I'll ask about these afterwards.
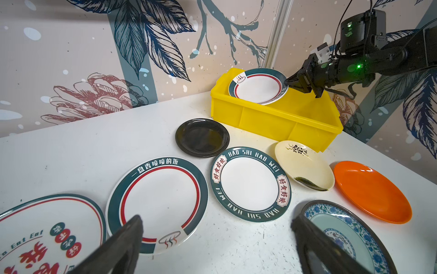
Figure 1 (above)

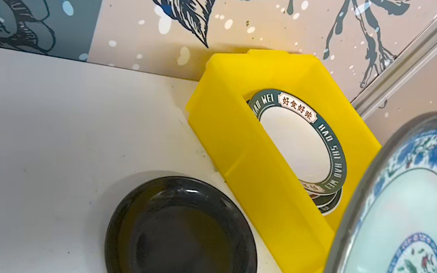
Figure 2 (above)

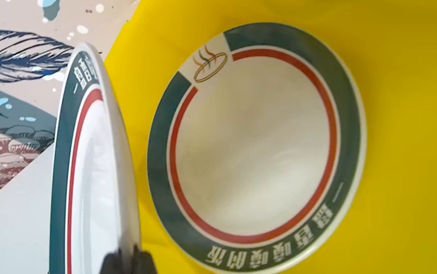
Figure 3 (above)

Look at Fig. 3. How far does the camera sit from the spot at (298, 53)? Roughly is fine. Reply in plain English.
It's about 30 centimetres away.
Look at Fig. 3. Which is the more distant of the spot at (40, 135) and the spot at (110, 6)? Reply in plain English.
The spot at (40, 135) is the more distant one.
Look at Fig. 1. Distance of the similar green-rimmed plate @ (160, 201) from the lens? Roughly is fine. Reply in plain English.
About 30 centimetres.
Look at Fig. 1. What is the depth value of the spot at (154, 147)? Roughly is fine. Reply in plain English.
That's 40 centimetres.
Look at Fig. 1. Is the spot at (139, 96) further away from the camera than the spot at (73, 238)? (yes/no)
Yes.
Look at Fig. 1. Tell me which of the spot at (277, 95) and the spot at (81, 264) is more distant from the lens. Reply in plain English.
The spot at (277, 95) lies farther out.
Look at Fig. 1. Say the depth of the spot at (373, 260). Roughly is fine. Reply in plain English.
I'd estimate 26 centimetres.
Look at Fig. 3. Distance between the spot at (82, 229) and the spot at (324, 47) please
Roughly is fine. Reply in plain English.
About 21 centimetres, straight-line.
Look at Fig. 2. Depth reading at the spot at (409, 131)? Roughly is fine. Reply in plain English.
10 centimetres or so.
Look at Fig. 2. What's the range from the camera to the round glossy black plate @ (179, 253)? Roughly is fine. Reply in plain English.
Looks like 35 centimetres.
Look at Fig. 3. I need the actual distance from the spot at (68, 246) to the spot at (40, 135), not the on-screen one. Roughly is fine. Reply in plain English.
About 42 centimetres.
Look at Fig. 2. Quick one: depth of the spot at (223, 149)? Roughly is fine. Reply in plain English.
The depth is 44 centimetres.
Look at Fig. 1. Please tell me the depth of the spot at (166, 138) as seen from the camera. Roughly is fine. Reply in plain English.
Roughly 43 centimetres from the viewpoint.
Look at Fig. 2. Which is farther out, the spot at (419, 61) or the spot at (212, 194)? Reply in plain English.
Farther: the spot at (419, 61)
